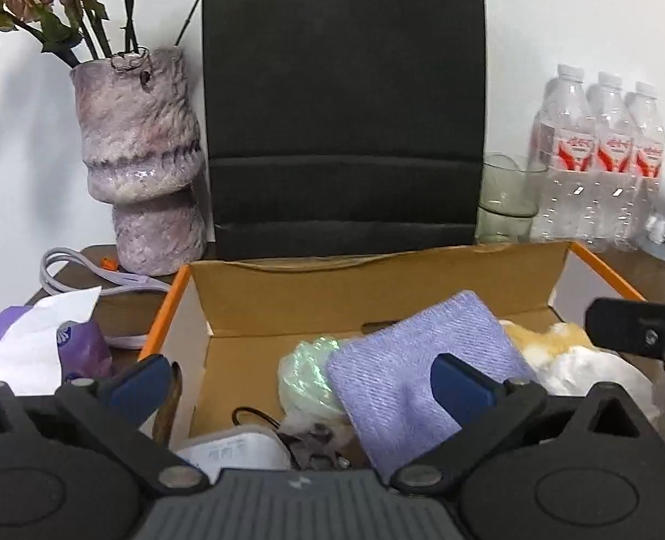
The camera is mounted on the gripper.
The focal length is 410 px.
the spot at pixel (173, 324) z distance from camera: 25 cm.
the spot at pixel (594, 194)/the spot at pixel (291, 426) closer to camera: The spot at pixel (291, 426).
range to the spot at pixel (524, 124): 44 cm.
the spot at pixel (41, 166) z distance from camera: 48 cm.
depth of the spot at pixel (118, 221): 41 cm.
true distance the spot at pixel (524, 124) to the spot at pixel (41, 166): 67 cm.
